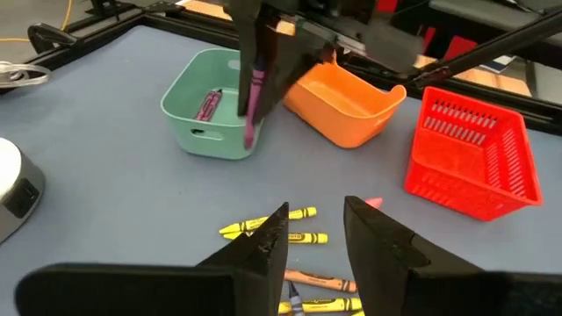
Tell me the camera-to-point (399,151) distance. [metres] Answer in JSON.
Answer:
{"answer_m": 0.357}
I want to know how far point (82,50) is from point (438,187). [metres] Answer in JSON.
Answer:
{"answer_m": 0.533}
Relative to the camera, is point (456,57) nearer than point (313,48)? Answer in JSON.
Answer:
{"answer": false}
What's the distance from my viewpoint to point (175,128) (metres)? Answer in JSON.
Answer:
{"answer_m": 0.289}
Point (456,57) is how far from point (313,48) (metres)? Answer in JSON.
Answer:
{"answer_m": 0.313}
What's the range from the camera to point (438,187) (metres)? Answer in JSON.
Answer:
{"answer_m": 0.280}
